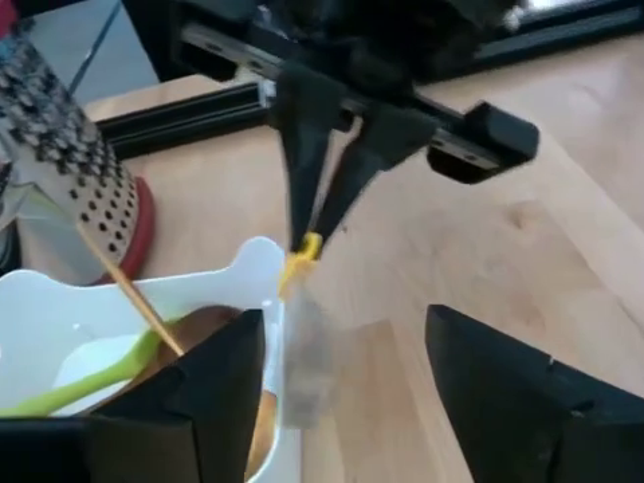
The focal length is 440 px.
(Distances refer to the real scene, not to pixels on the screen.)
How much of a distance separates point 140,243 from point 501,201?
29.7 cm

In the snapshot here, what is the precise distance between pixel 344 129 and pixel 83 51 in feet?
10.99

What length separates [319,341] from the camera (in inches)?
11.46

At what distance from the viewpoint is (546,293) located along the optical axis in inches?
11.31

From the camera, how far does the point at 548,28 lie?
489 mm

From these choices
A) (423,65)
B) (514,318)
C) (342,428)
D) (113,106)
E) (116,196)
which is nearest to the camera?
(423,65)

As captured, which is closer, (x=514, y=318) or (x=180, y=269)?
(x=514, y=318)

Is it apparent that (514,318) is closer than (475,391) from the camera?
No

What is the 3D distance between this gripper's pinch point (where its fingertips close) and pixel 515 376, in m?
0.05

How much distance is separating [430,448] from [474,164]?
15.3 centimetres

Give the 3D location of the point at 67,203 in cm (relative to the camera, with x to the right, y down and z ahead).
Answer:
(-17.9, -2.7, 29.7)

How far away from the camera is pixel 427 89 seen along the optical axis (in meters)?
0.48

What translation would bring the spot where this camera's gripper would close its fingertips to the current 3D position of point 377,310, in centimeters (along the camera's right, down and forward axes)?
(3.3, 2.7, 19.0)

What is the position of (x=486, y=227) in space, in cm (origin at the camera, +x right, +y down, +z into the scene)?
(12.4, -1.1, 33.4)

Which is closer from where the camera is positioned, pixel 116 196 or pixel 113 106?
pixel 116 196

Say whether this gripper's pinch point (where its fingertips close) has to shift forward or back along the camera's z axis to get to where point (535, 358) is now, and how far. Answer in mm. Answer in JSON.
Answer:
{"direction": "back", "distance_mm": 33}

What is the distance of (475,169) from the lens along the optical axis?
23.0cm

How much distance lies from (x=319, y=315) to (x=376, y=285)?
1.84 inches

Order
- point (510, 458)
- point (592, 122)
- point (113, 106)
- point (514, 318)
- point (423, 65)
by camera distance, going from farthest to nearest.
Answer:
point (113, 106), point (592, 122), point (514, 318), point (423, 65), point (510, 458)

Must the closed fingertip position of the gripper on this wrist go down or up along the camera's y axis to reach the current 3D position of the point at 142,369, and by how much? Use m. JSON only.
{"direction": "down", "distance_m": 0.055}

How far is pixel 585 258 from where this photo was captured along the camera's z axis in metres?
0.30

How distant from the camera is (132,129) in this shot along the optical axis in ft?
1.66

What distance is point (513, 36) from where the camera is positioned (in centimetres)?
49.0

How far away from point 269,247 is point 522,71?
0.38 meters

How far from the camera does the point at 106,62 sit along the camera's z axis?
271.2cm

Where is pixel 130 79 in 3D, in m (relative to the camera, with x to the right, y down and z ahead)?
(-1.103, -0.932, 2.454)

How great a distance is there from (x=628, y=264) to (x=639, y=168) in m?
0.10
